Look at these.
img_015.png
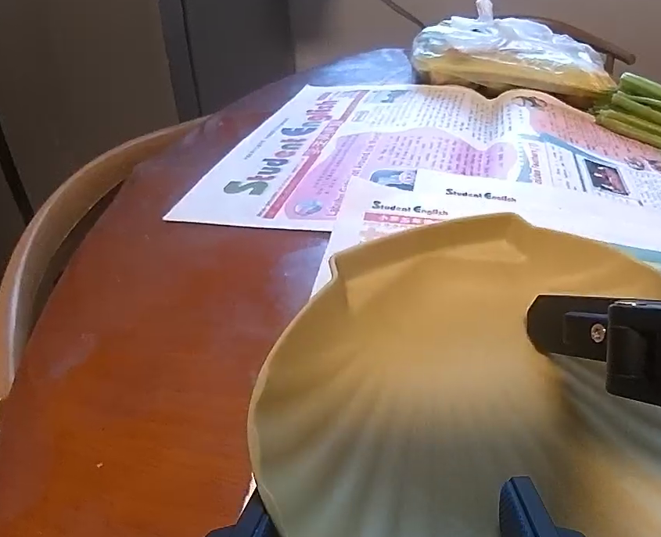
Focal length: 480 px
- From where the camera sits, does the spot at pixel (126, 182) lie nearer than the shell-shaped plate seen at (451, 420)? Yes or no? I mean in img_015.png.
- No
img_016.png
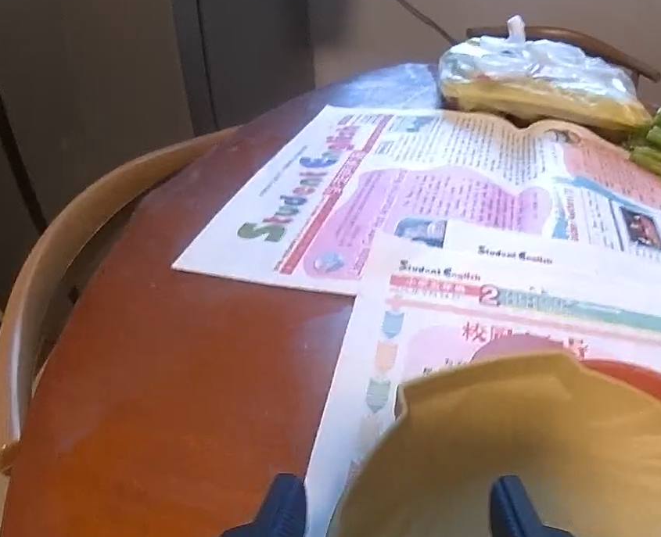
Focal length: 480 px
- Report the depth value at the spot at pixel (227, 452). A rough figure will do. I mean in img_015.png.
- 164 mm
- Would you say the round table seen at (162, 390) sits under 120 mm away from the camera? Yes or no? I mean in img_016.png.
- No
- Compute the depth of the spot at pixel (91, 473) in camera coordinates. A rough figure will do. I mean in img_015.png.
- 161 mm
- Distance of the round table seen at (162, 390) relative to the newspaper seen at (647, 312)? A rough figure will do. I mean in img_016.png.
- 249 mm
